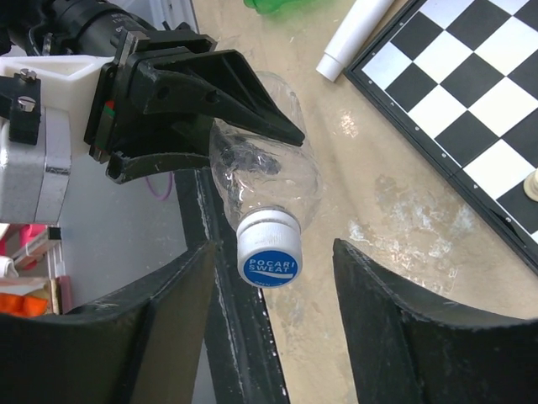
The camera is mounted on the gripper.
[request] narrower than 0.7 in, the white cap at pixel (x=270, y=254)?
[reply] nope
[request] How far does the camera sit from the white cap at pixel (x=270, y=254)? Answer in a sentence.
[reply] I'd say 5.6 in.
